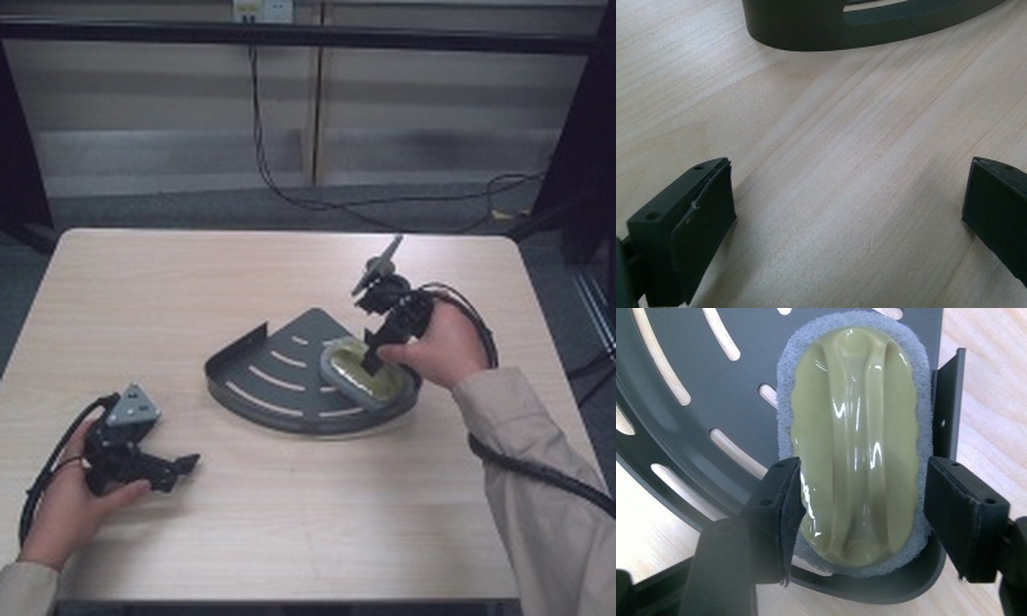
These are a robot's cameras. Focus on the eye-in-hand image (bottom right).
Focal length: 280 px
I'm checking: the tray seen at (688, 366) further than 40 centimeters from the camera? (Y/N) N
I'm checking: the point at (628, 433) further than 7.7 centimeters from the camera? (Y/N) Y
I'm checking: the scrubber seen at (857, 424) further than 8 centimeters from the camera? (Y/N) Y
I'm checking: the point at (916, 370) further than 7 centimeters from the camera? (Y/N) Y
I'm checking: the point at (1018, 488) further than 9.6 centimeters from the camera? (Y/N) Y
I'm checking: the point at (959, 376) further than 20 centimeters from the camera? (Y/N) N
